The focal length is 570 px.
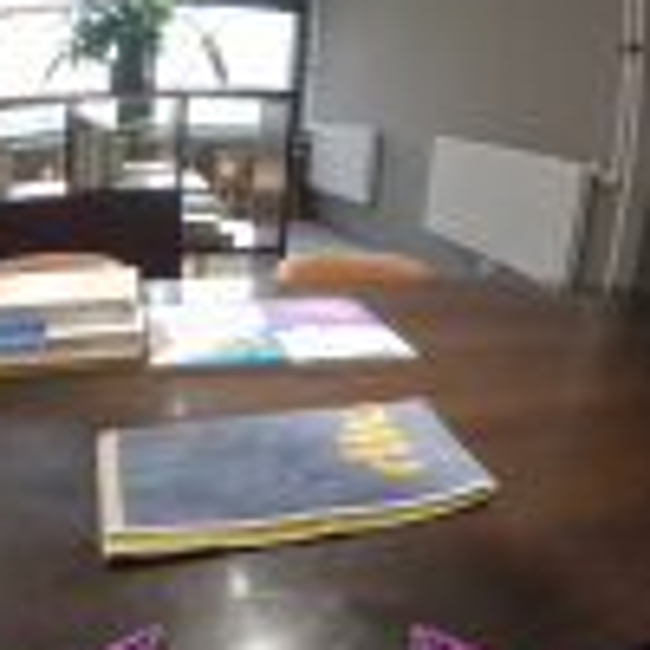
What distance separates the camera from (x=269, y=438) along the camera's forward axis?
0.577 meters

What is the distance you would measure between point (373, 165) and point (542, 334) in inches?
163.31

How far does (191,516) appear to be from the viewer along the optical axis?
0.452m

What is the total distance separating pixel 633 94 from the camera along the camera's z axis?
225.0cm

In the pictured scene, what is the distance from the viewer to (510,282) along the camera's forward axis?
1.397 metres

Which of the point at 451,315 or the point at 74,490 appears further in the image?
the point at 451,315

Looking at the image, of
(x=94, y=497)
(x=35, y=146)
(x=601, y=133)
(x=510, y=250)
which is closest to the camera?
(x=94, y=497)

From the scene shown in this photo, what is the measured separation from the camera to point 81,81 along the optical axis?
4.446m

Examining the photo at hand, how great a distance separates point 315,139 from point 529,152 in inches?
131.08

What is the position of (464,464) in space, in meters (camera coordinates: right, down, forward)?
(0.146, 0.140, 0.564)

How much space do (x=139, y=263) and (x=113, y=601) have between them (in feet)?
5.184

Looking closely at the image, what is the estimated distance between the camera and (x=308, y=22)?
5881 mm

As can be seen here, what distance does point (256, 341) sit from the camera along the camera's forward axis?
0.814 m

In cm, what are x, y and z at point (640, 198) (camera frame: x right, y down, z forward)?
(148.7, -65.0, 234.8)

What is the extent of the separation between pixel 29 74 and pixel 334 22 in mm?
3241

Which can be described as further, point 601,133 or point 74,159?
point 601,133

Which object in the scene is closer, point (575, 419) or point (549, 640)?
point (549, 640)

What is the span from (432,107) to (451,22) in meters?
0.694

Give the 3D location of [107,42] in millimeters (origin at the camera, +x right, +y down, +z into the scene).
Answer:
(-700, -990, 1656)

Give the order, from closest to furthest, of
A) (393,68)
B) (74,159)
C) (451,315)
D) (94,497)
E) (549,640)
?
1. (549,640)
2. (94,497)
3. (451,315)
4. (74,159)
5. (393,68)

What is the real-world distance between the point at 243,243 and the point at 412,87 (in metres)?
2.841

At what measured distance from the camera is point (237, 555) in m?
0.427

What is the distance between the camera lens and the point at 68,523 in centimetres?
43.3
